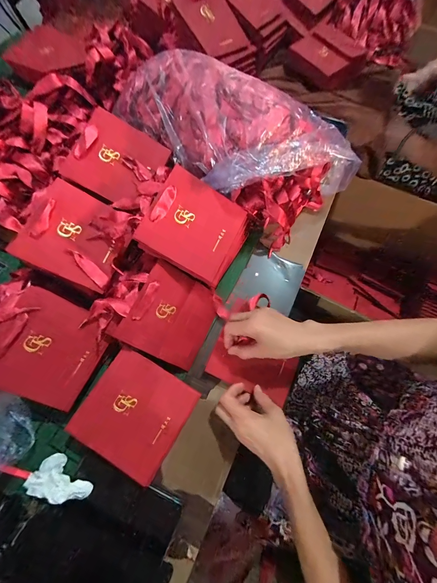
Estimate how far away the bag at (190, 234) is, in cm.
42.7
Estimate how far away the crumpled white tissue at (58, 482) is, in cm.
37.6
